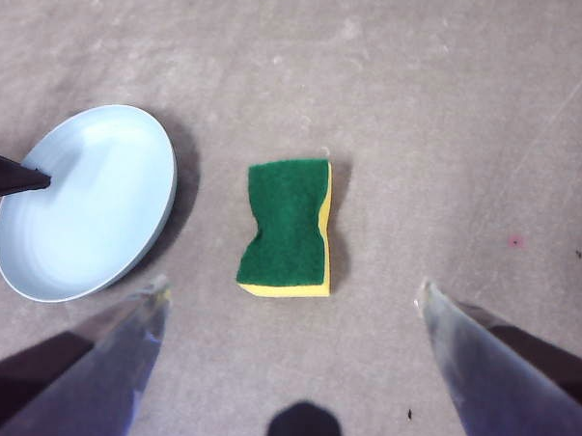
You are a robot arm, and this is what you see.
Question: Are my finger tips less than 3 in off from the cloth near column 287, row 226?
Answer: no

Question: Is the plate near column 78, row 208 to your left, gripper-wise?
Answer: yes

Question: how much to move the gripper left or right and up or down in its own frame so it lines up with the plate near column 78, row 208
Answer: Move 8.4 in left and 3.3 in down.

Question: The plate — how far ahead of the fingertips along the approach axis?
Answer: About 11.3 in along the axis.

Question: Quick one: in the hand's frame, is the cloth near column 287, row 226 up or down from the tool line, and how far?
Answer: You'd move 2.2 in down.

